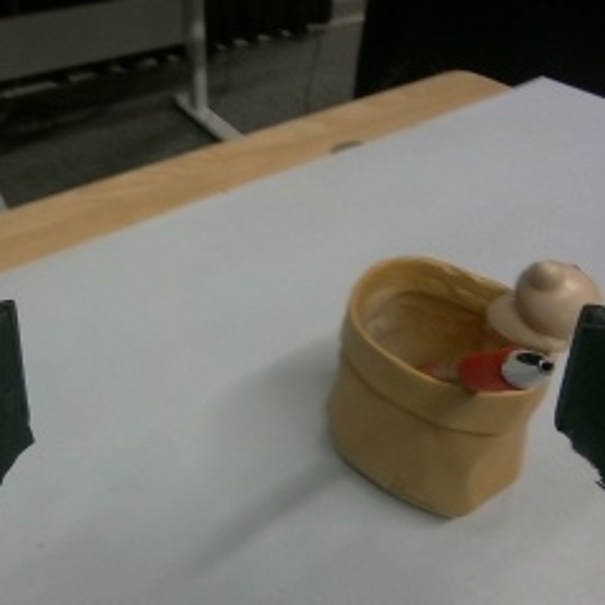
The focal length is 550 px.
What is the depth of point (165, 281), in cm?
33.4
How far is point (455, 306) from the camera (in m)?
0.23
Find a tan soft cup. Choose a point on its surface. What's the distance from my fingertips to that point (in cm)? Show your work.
Where the fingertips would meet: pixel (286, 339), depth ≈ 11.4 cm
Tan soft cup: pixel (427, 434), depth ≈ 19.6 cm
Forward = object depth - fingertip depth = 19.6 - 11.4 = 8.2 cm
Right of the fingertips ≈ 5.8 cm
Down from the fingertips ≈ 4.0 cm
Straight-line distance = sqrt(forward^2 + right^2 + down^2) = sqrt(8.2^2 + 5.8^2 + 4.0^2) = 10.8 cm
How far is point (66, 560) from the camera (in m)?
0.21
